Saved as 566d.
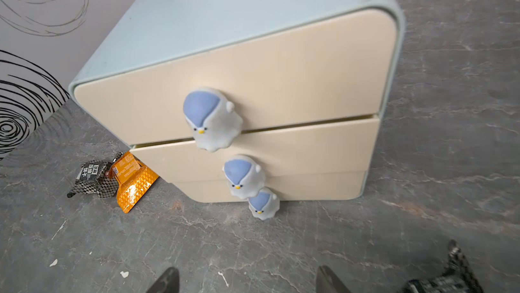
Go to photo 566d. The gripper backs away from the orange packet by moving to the right.
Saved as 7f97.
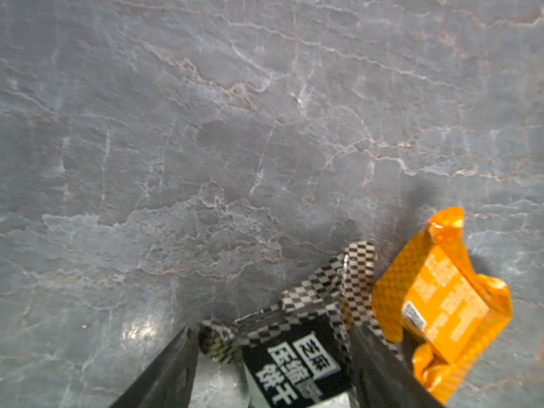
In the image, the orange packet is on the right.
